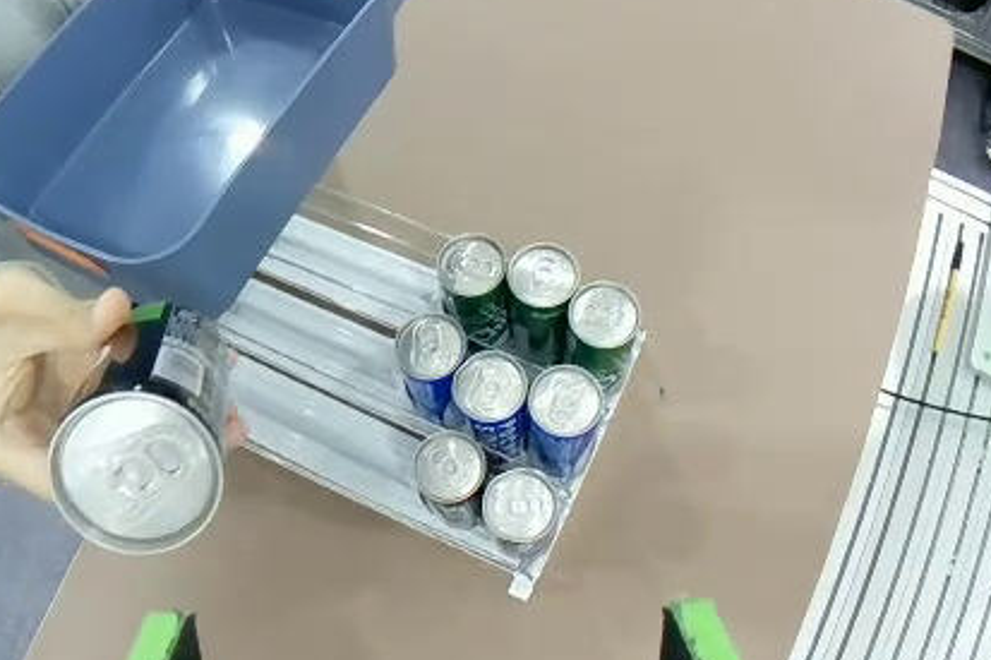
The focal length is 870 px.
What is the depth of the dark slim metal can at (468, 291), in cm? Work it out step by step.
Real size ≈ 4.7 cm
Edge pixels: (442, 294), (506, 288)
Size in the image = √((506 − 442)² + (294 − 288)²) = 64 px
Depth = focal length × real size / size in the image = 870 × 4.7 / 64 = 63.9 cm
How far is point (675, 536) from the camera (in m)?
0.684
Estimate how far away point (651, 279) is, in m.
0.764
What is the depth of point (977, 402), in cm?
81.9
